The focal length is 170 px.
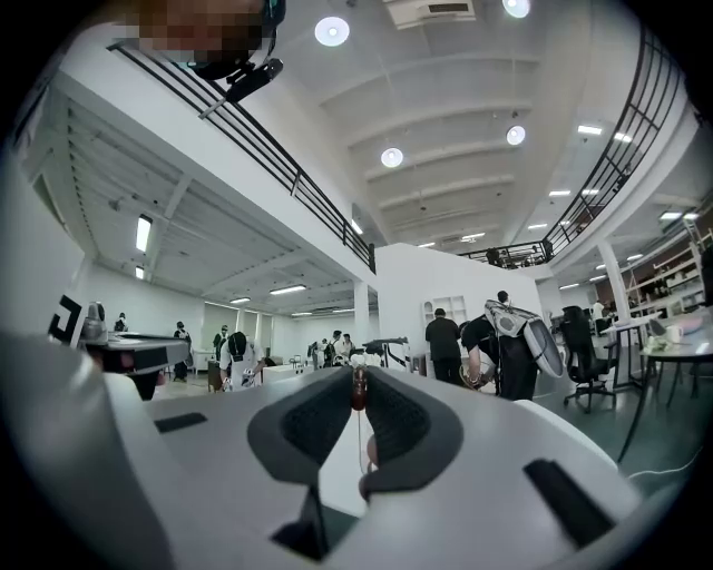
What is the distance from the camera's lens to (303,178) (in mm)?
2741

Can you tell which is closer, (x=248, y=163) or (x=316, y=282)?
(x=248, y=163)

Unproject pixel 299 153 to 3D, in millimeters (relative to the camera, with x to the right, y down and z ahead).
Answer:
(-1155, -2543, 2680)

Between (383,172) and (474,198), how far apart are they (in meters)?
4.13

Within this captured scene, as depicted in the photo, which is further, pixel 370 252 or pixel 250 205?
pixel 370 252

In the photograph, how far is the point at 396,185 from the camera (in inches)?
230.92

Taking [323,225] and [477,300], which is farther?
[477,300]

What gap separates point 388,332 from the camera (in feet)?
13.71

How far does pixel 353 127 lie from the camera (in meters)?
3.74

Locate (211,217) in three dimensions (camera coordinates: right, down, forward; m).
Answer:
(-2.112, -0.951, 1.859)

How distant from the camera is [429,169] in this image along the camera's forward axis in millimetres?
5075

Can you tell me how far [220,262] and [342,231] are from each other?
111.76 inches

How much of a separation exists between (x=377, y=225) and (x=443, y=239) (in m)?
4.65

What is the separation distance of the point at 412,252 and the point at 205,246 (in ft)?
15.86

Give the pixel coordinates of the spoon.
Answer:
(359, 391)

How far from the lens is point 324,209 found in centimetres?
323.2

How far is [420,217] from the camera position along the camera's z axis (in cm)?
735.5

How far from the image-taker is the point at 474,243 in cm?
839.3
